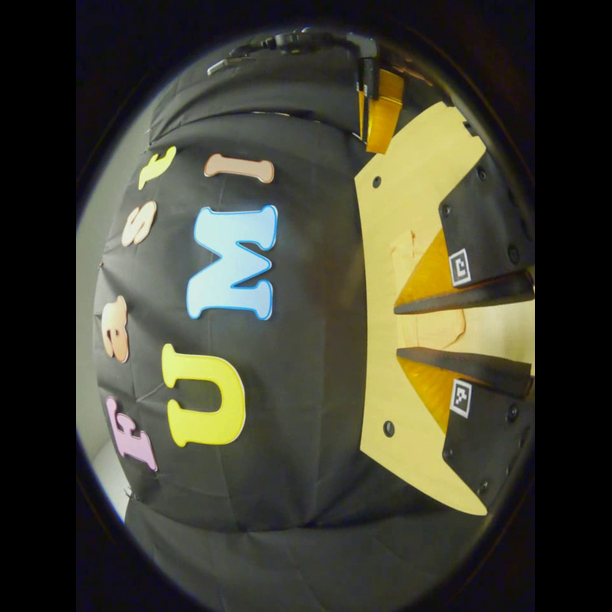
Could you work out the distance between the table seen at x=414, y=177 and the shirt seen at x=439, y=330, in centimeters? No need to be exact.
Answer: 49
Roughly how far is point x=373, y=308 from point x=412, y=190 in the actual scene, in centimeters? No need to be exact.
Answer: 45
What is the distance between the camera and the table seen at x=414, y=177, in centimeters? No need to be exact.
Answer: 47
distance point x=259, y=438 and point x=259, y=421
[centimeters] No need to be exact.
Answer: 7
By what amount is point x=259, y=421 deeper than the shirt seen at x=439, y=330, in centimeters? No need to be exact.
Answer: 19
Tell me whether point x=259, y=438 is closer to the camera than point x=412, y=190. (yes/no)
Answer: no
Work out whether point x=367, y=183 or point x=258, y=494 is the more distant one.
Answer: point x=367, y=183
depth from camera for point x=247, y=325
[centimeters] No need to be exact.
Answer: 64
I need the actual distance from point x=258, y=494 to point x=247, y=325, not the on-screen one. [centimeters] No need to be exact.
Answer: 68
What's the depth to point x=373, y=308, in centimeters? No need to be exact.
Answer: 70
